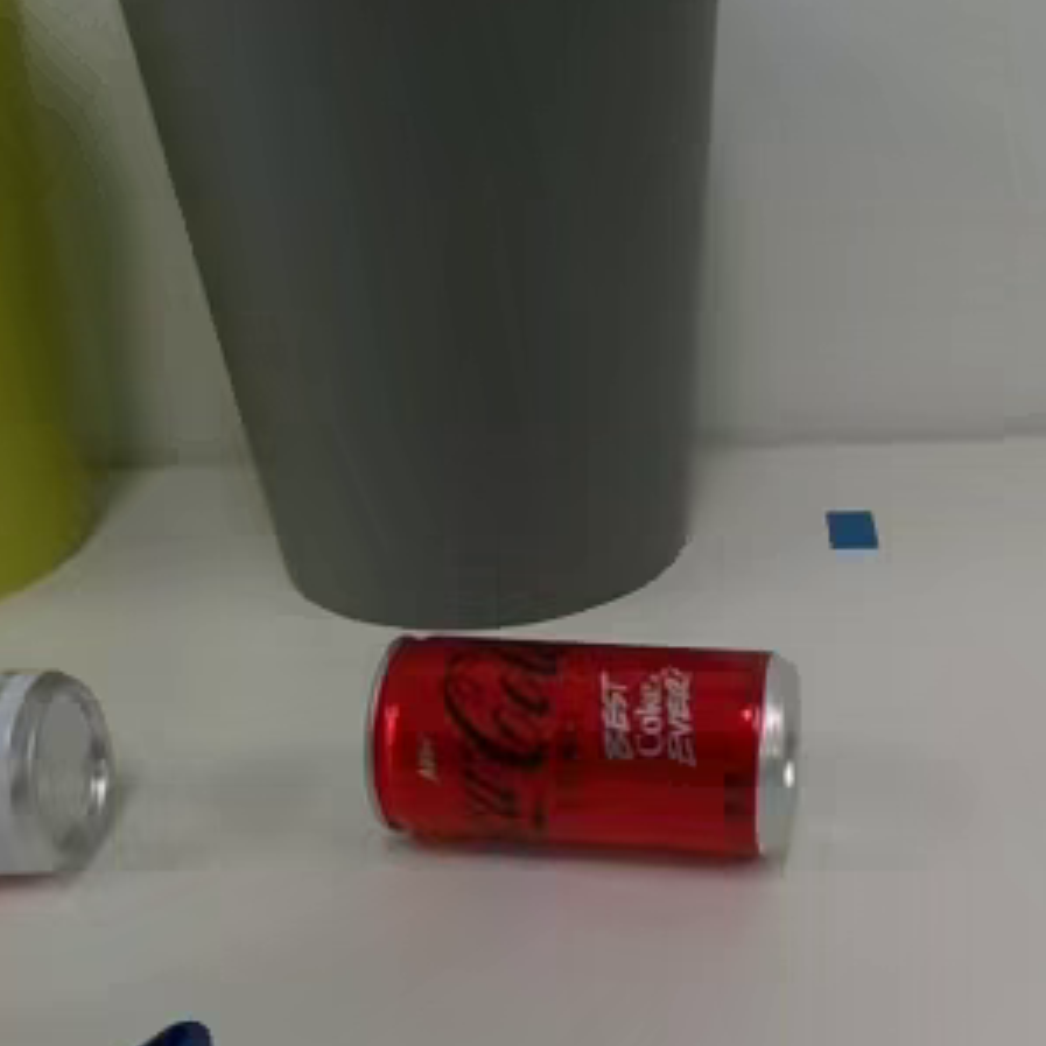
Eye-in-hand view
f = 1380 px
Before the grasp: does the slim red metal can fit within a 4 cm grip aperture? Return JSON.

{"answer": false}

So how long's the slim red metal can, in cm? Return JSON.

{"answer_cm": 10.7}

